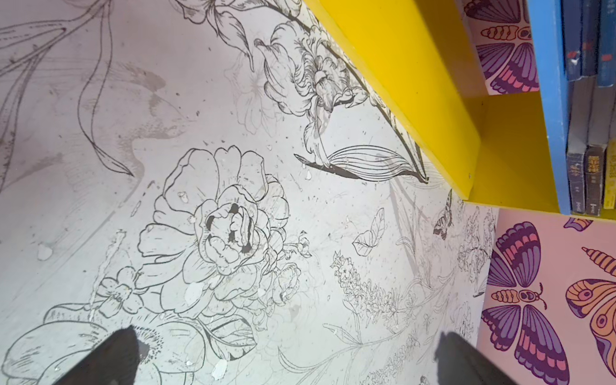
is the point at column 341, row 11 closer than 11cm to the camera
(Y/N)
N
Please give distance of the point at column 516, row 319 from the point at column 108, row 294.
Straight line: 87.1cm.
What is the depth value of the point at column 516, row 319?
It's 76.2cm away.
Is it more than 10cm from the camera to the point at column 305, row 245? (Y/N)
Y
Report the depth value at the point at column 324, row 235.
Roughly 27.8cm from the viewpoint.
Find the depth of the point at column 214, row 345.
Approximately 20.0cm.
